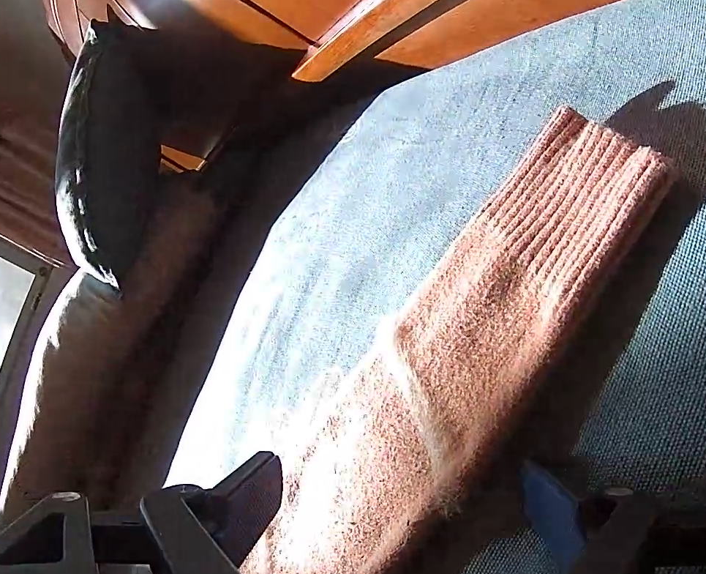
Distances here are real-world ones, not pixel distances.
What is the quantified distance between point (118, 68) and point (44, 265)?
185.6 cm

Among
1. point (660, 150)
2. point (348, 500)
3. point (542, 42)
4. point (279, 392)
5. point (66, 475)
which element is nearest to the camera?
point (660, 150)

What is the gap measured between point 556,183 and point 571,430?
2.99 inches

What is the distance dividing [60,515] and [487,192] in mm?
203

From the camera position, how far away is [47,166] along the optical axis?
1992mm

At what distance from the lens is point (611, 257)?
5.29 inches

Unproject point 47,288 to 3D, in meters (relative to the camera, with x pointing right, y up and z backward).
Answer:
(-1.398, 0.021, -2.214)

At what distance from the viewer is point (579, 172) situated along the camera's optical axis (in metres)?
0.154

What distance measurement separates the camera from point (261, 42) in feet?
1.638

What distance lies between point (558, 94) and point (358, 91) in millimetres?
308

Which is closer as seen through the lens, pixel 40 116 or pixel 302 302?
pixel 302 302

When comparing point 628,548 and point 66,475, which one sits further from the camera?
point 66,475

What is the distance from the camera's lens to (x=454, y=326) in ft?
0.570

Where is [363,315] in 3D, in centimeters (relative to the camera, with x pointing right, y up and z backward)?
(0.6, -1.5, -28.1)

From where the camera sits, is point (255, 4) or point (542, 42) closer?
point (542, 42)

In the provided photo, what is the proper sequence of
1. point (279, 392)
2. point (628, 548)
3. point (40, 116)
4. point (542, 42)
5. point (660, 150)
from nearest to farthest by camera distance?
point (628, 548) → point (660, 150) → point (542, 42) → point (279, 392) → point (40, 116)

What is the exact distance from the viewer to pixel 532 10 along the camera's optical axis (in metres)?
0.264

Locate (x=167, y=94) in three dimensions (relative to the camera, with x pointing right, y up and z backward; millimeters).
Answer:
(-302, 311, -807)

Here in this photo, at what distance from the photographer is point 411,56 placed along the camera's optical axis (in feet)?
1.286

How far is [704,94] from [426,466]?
14.9cm

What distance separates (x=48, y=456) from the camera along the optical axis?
76.2 centimetres

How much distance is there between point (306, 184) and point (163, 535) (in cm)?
45.6

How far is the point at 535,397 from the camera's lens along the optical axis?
0.449 ft
